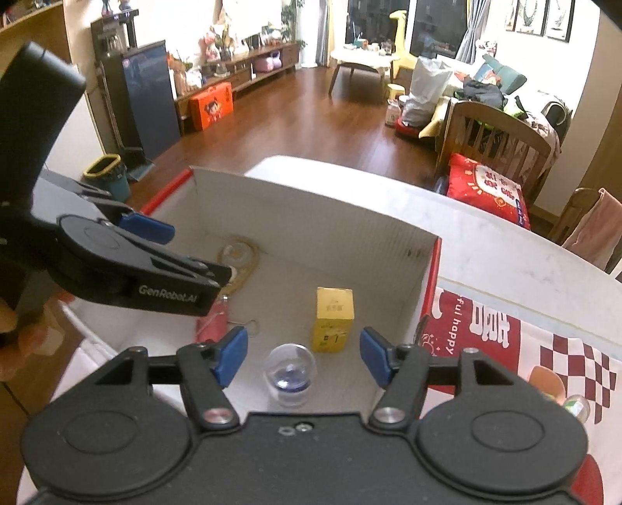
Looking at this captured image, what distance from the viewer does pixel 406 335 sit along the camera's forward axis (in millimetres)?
230

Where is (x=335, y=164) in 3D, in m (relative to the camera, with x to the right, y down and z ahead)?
(0.202, -0.691, 1.884)

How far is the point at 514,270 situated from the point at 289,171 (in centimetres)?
40.9

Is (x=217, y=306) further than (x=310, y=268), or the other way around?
(x=310, y=268)

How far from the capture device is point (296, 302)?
31.9 cm

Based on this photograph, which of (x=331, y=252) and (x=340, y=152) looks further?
(x=340, y=152)

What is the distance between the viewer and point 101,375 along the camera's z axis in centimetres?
6.6

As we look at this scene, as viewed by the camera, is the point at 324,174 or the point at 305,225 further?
the point at 324,174

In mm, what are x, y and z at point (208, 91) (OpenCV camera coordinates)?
(-834, -1501, 2076)

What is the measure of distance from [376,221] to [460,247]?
20.5cm

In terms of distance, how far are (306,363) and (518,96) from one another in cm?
210.3

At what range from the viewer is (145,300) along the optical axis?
0.116 meters

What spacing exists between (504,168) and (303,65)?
3664 mm

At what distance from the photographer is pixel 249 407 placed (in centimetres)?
24.4

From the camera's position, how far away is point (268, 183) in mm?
284

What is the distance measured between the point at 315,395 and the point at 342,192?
314 millimetres

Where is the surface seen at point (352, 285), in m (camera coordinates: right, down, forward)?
(0.054, 0.023, 0.333)

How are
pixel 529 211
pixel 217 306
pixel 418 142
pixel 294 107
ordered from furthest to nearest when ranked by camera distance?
1. pixel 294 107
2. pixel 418 142
3. pixel 529 211
4. pixel 217 306

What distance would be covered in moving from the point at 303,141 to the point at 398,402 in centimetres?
224.2

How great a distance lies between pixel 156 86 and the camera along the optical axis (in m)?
1.599

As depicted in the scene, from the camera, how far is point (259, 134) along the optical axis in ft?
7.019

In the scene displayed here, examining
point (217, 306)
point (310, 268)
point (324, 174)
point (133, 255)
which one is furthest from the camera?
point (324, 174)

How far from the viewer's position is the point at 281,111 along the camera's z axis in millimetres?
2471
